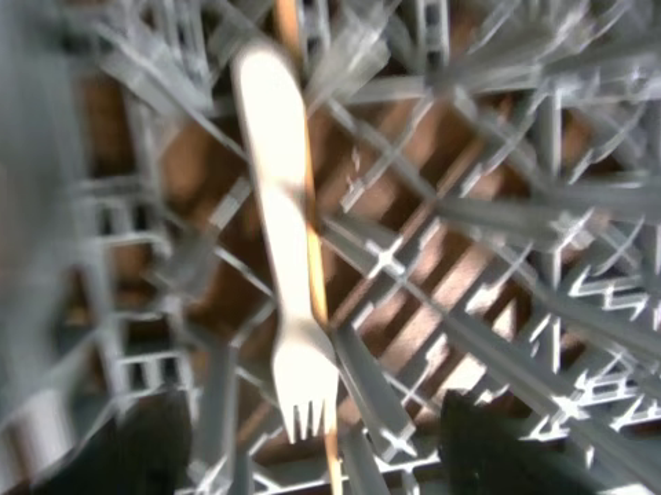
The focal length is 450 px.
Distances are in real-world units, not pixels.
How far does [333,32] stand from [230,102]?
0.167 feet

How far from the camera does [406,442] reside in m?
0.126

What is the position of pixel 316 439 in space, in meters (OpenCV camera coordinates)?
(-0.007, 0.095, 0.220)

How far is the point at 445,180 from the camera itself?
0.212 metres

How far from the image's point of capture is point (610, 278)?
0.733 feet

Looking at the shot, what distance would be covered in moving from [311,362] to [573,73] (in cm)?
15.5

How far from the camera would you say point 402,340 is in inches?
8.85

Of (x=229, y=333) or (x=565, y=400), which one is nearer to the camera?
(x=565, y=400)

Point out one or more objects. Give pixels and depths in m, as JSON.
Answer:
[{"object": "white fork", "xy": [284, 219], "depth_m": 0.171}, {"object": "thin wooden chopstick", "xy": [316, 296], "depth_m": 0.182}]

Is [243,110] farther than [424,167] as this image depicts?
No

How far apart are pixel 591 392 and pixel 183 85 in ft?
0.796

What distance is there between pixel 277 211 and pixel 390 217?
6.4cm

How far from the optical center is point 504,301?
0.231m

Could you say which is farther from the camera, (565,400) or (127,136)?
(127,136)

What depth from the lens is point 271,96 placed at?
0.162 m

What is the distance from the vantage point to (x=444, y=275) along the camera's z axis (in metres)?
0.221

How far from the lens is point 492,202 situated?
166mm

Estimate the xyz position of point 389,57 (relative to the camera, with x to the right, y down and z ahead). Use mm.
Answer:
(24, -80, 189)
